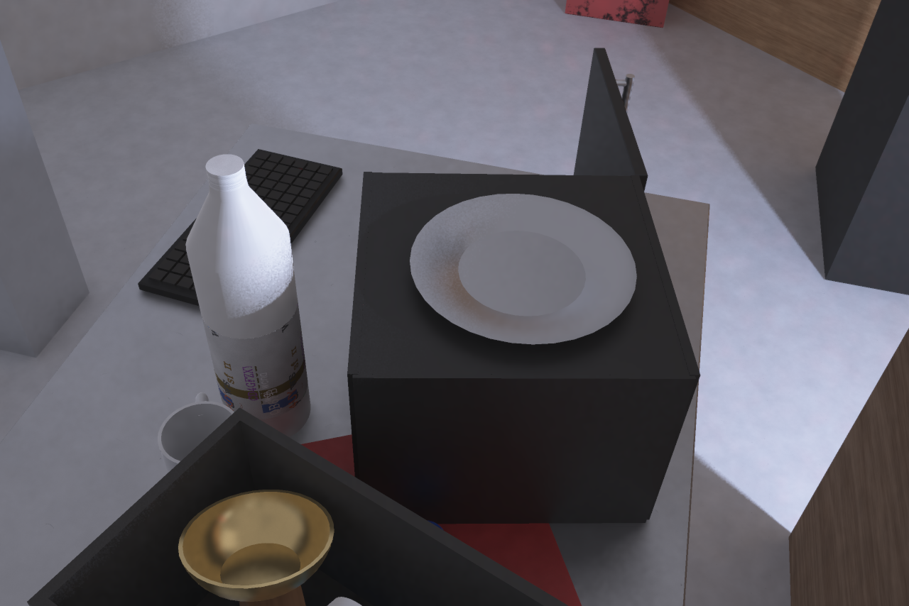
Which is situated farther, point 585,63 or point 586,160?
point 585,63

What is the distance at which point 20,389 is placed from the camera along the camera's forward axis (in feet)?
6.113

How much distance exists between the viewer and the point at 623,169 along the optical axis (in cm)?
92.3

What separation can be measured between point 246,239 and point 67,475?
0.328m

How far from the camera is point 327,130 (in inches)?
103.51

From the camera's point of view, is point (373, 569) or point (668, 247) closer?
point (373, 569)

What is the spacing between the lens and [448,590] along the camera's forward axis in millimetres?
650

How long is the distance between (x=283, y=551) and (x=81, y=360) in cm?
42.3

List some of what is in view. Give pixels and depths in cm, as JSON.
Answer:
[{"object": "bottle", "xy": [249, 300], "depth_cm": 74.1}, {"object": "plate", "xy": [523, 269], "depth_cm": 76.1}]

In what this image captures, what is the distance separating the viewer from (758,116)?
2776 mm

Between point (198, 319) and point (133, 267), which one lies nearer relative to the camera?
point (198, 319)

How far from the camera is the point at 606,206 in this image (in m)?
0.837

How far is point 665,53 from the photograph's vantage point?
120.38 inches

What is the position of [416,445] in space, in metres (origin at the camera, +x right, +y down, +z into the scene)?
(-0.032, 0.120, 0.731)

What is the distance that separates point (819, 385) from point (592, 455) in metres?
1.399

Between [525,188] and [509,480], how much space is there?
284mm

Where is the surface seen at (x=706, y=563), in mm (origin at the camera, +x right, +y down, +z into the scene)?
(474, 489, 1625)

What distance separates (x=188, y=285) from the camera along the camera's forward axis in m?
1.017
